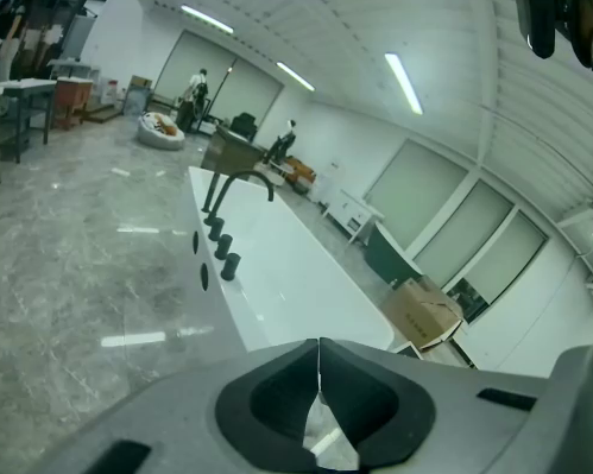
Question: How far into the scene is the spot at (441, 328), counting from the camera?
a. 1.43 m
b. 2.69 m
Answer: a. 1.43 m

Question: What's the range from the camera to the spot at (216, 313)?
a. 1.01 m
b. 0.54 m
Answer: b. 0.54 m

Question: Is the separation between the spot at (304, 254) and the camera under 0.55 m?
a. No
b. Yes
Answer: a. No

